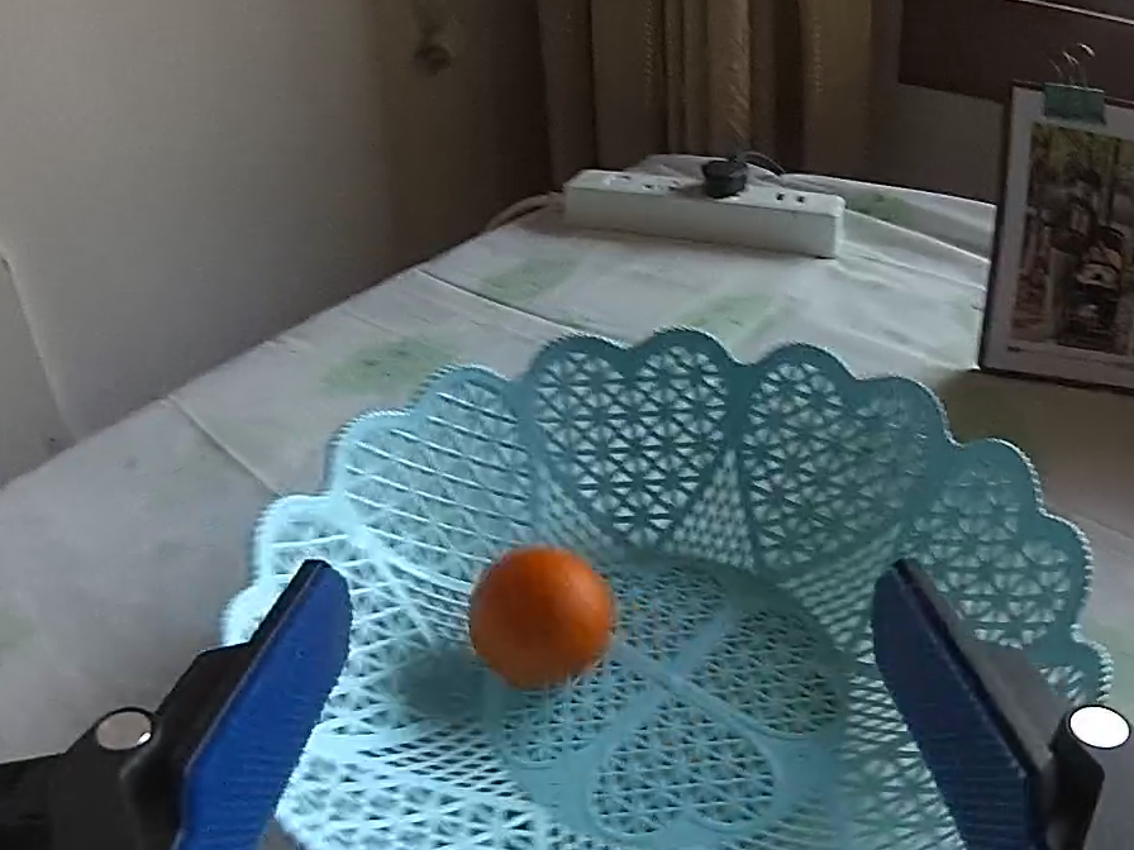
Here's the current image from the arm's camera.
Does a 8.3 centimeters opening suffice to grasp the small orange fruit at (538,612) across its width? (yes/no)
yes

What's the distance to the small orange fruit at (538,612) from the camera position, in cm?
about 19.5 centimeters

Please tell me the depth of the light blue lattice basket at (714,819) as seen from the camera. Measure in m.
about 0.170 meters

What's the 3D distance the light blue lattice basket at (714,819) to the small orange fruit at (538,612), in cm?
about 7.1 centimeters

